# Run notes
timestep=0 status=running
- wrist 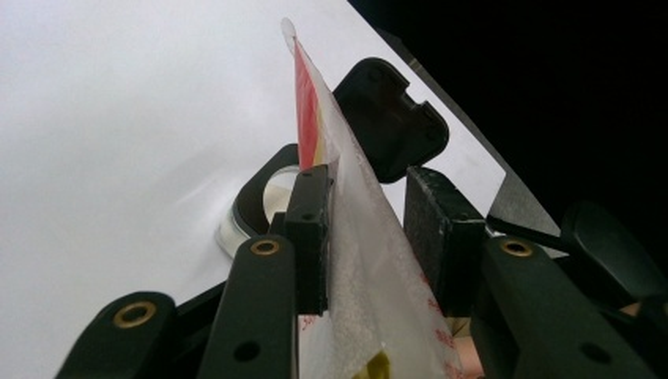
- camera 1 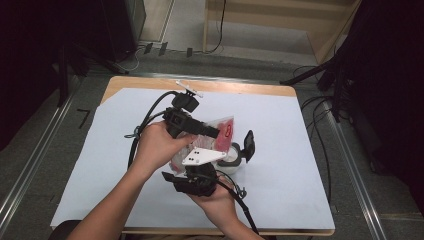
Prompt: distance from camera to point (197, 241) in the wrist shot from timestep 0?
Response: Approximately 27 cm

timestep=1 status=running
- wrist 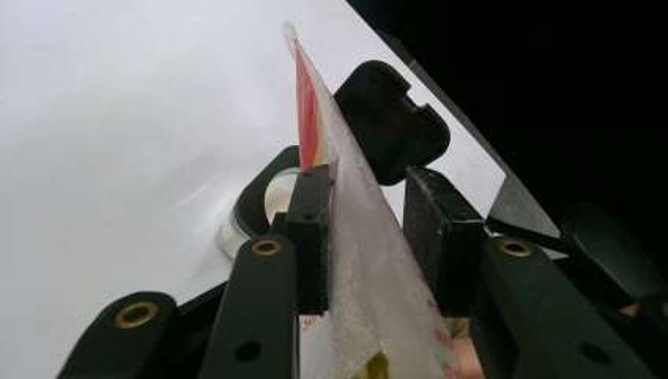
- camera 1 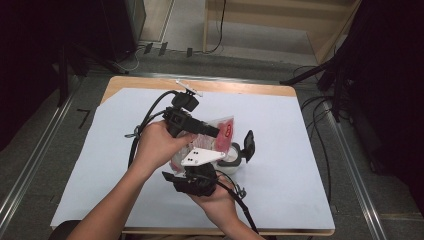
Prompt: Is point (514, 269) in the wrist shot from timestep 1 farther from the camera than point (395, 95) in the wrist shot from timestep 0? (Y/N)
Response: N

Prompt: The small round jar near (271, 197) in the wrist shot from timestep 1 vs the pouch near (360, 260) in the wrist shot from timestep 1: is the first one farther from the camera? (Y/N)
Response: Y

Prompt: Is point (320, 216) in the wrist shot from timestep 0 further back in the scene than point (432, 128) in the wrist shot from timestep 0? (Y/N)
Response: N

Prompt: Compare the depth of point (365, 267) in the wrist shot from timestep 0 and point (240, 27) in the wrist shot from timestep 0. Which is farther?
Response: Point (240, 27) in the wrist shot from timestep 0

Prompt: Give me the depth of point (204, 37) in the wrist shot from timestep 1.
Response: Approximately 33 cm

